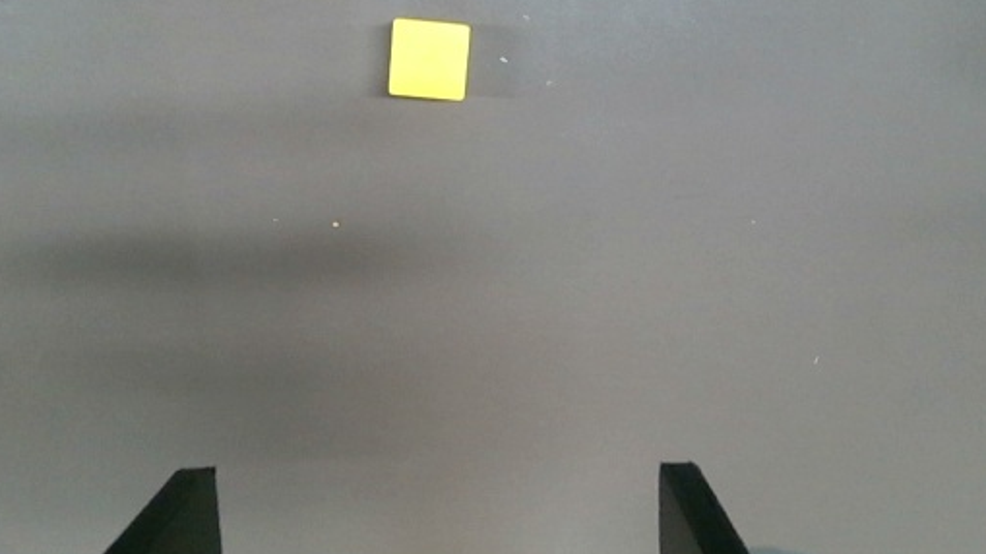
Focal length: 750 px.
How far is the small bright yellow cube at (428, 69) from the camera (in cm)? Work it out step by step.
True span ~ 4.8 cm
Opposite edges: (426, 98), (432, 23)
Span in pixels = sqrt((432 - 426)**2 + (98 - 23)**2) = 75 px
Distance = focal length * true span / span in pixels = 750 * 4.8 / 75 = 48.0 cm
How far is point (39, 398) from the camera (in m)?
0.583
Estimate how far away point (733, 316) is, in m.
0.582
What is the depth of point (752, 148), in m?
0.551
